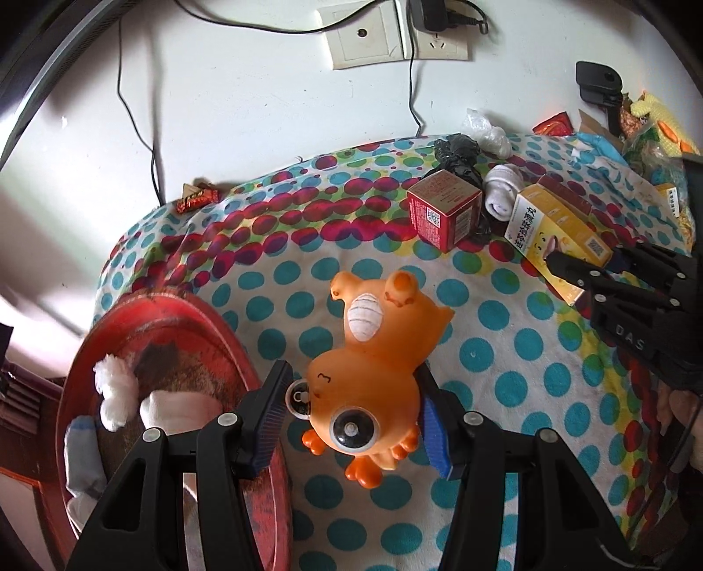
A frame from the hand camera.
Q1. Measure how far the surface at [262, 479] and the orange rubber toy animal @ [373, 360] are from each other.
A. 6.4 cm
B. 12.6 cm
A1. B. 12.6 cm

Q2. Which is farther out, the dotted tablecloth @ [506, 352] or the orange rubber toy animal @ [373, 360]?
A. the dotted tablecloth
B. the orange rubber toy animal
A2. A. the dotted tablecloth

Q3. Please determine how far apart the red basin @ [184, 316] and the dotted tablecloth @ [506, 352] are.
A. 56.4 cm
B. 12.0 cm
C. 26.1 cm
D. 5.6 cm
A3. C. 26.1 cm

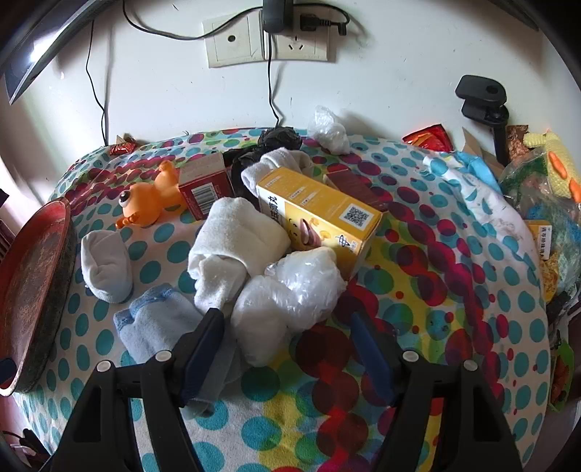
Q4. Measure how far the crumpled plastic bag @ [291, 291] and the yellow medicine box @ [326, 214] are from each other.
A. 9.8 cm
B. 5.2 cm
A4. B. 5.2 cm

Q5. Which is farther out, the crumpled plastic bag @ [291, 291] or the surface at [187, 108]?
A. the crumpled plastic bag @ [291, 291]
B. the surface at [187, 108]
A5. B. the surface at [187, 108]

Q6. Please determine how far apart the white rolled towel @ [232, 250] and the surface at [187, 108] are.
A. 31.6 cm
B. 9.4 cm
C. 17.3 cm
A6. A. 31.6 cm

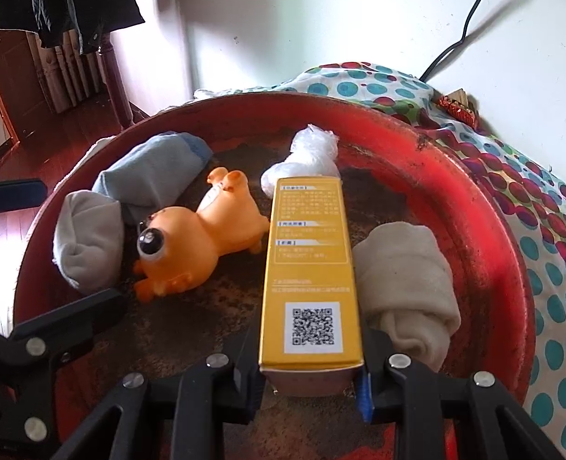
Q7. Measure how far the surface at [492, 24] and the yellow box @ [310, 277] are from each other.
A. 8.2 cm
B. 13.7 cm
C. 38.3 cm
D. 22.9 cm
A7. C. 38.3 cm

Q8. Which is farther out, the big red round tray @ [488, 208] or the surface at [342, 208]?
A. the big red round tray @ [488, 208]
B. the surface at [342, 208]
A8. A. the big red round tray @ [488, 208]

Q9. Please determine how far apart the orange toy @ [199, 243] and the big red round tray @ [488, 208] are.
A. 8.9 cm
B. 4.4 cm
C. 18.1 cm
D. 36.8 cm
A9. C. 18.1 cm

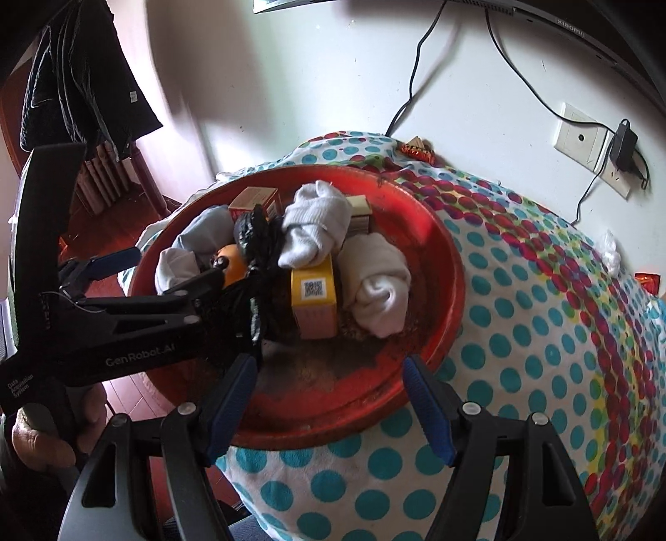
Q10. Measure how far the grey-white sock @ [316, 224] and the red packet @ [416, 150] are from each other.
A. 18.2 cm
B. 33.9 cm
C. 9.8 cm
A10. B. 33.9 cm

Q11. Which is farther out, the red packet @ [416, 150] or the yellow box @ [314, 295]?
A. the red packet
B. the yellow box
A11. A. the red packet

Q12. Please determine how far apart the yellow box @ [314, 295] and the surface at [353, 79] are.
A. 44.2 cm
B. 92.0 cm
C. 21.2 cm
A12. A. 44.2 cm

